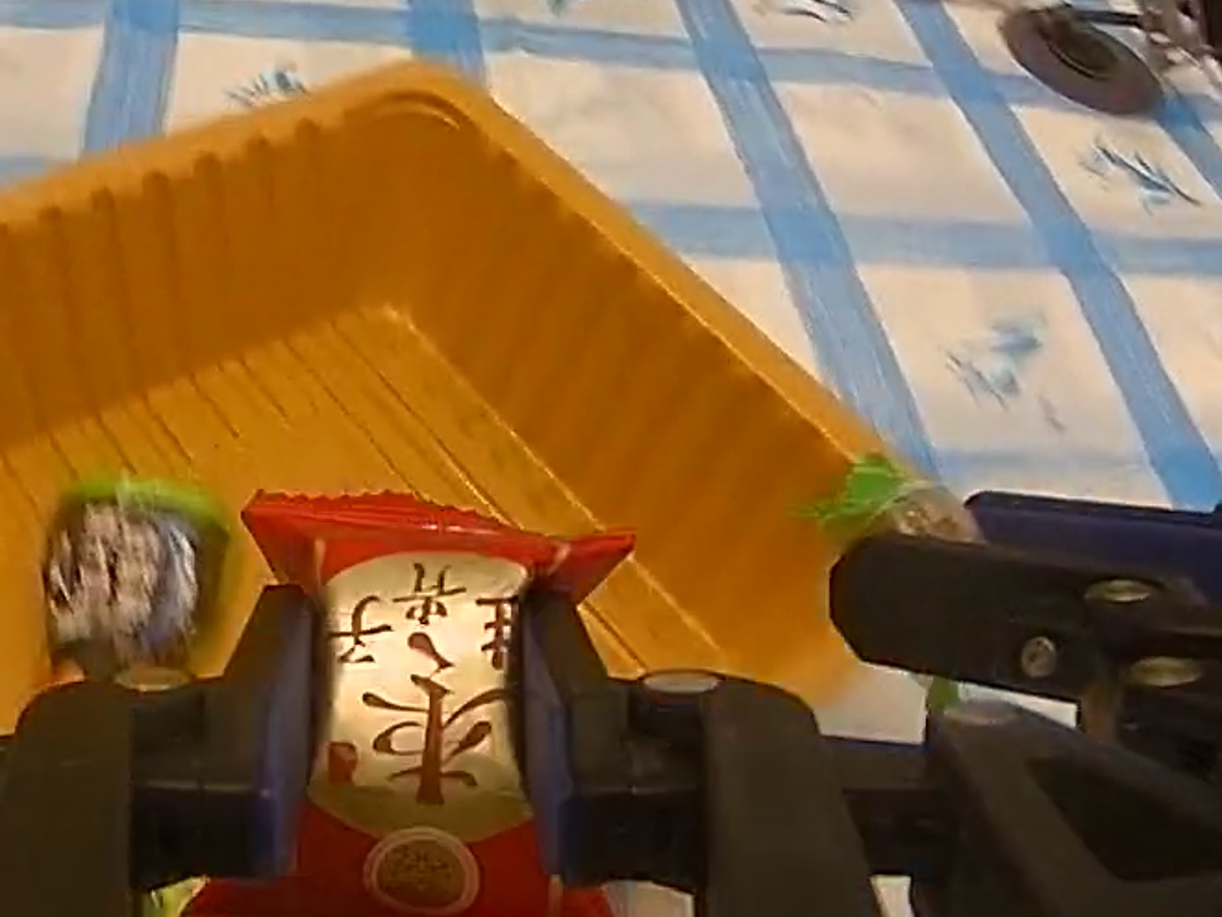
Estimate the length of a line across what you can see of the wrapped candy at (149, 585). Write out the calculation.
Real size ~ 4.2 cm
Opposite edges: (42, 568), (219, 596)
Apparent size = sqrt((219 - 42)**2 + (596 - 568)**2) = 179 px
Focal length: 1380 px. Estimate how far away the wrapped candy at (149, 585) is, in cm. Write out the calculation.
Depth = focal length * real size / apparent size = 1380 * 4.2 / 179 = 32.4 cm
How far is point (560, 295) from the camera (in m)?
0.367
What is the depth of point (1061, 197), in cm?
51.4
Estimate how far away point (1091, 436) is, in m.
0.414
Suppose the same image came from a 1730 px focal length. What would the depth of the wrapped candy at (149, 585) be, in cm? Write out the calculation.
Depth = focal length * real size / apparent size = 1730 * 4.2 / 179 = 40.6 cm
